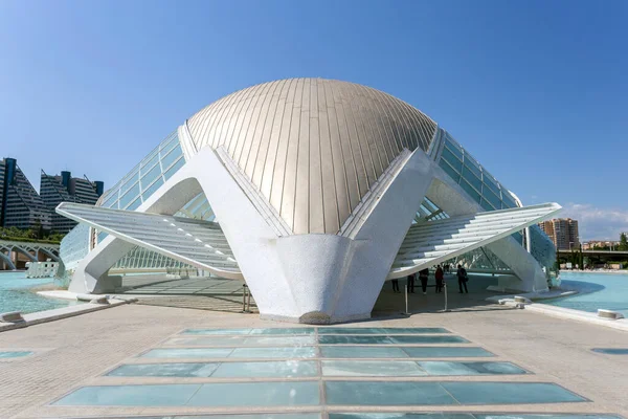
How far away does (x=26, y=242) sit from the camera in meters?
59.5

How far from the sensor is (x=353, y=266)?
10.6m

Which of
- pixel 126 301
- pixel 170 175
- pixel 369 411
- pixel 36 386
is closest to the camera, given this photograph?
pixel 369 411

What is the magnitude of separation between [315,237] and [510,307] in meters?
6.81

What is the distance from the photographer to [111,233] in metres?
12.6

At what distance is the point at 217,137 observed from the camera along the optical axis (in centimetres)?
1619

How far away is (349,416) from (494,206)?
1488 cm

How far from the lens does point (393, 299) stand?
1567cm

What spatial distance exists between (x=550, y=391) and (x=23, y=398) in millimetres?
5944

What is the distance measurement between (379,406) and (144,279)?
27.4 m

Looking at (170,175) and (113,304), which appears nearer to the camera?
(113,304)

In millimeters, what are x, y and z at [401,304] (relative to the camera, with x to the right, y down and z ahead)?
(2898, 3141, 13859)

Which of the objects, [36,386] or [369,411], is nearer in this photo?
[369,411]

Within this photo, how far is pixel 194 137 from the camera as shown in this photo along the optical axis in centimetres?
1788

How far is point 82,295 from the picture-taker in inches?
622

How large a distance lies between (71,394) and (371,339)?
4830 mm

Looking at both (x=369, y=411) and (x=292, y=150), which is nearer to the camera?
(x=369, y=411)

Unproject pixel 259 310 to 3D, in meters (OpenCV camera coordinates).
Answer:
(-1.43, 2.63, 10.90)

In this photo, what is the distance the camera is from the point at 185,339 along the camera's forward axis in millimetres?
7871

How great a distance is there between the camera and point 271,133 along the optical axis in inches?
573

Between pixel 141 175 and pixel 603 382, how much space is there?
18787 mm

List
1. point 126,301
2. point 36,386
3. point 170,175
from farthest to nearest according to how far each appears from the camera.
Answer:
1. point 170,175
2. point 126,301
3. point 36,386

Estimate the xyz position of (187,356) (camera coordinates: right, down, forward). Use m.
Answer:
(-1.96, 2.29, 6.50)
